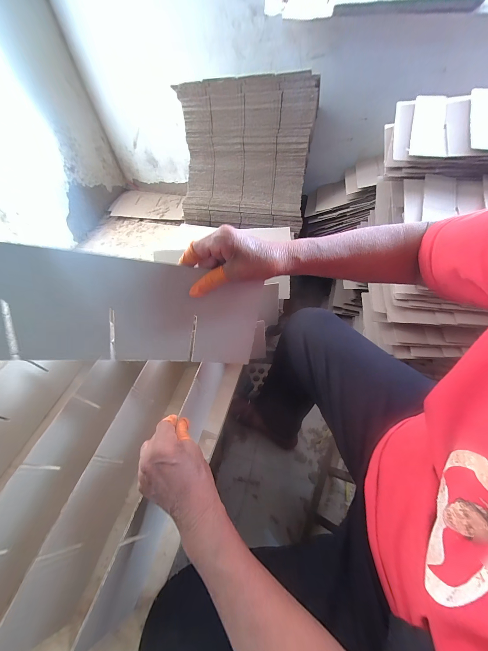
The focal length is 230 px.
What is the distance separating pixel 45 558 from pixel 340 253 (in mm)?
494

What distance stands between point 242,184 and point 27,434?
0.819 metres

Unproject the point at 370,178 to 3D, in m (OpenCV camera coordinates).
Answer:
(0.341, -0.399, 0.617)

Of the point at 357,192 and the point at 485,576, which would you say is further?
the point at 357,192

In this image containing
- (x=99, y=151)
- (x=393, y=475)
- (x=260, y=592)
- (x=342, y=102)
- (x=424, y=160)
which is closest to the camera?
(x=260, y=592)

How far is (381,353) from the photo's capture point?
41.0 cm

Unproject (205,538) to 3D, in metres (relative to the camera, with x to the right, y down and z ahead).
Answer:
(-0.038, 0.206, 0.221)

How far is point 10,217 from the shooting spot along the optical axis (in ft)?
2.062

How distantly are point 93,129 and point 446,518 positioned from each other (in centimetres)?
118.6

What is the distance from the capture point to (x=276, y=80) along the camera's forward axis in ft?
1.804

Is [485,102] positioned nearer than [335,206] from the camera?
Yes

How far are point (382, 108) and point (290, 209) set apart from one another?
354mm

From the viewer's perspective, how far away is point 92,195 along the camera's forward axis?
0.825 metres

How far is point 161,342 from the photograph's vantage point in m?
0.308

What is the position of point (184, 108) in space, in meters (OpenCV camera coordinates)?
(-0.164, -0.597, 0.626)

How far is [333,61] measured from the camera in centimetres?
50.9

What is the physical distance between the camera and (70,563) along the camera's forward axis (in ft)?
0.948

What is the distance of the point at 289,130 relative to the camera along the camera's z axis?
2.039 feet

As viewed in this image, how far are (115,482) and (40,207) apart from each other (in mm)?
799

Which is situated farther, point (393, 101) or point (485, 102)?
point (393, 101)

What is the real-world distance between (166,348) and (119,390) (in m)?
0.196

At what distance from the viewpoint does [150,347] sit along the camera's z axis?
0.305 m

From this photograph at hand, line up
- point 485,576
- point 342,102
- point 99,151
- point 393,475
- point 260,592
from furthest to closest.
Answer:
point 99,151 → point 342,102 → point 393,475 → point 260,592 → point 485,576
